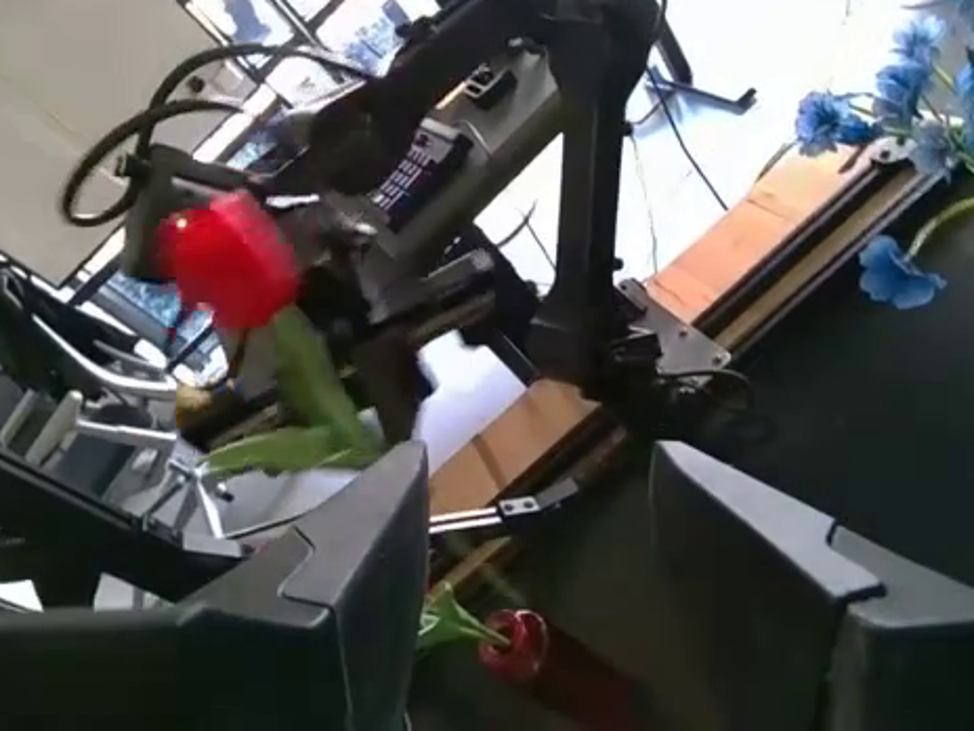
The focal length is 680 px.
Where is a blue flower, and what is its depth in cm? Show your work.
Location: (895, 282)
Edges: (863, 252), (925, 303)
Size in the image = sqrt((925 - 863)**2 + (303 - 252)**2) = 80 px
Physical size ~ 3.4 cm
Distance from the camera = focal length * physical size / size in the image = 680 * 3.4 / 80 = 28.9 cm
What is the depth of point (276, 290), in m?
0.376
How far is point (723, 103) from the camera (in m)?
2.346
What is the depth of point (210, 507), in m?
2.399
